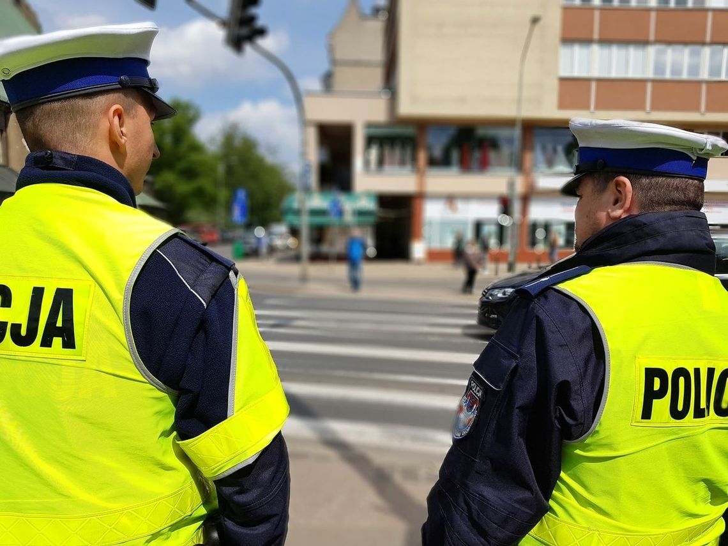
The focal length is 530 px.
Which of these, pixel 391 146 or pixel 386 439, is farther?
pixel 391 146

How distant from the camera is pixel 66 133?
50.0 inches

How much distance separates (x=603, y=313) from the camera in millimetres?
1256

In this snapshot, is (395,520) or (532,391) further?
(395,520)

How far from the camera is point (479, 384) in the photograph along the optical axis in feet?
4.61

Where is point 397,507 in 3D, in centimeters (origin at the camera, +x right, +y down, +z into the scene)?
(22, 151, 342)

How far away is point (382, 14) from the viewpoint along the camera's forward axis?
5809cm

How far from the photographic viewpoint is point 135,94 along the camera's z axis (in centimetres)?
134

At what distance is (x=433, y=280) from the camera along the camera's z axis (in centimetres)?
2067

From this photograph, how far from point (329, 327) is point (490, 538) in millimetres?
5910

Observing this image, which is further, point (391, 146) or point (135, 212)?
point (391, 146)

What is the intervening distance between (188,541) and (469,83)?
1709 cm

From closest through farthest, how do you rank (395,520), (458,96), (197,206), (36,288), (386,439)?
1. (36,288)
2. (395,520)
3. (386,439)
4. (458,96)
5. (197,206)

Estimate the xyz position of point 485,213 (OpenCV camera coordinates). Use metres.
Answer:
(6.09, -2.98, 26.61)

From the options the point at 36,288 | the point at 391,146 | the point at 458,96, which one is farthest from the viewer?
the point at 391,146

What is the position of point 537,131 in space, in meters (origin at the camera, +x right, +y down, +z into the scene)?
(0.89, -0.72, 2.72)

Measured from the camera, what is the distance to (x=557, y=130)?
230cm

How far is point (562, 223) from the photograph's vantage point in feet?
7.47

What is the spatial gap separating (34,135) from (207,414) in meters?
0.79

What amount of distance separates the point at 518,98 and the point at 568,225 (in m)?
0.93

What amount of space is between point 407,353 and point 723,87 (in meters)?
3.89

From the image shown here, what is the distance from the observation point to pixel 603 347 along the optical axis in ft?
4.14

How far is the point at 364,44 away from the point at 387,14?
66.5 ft
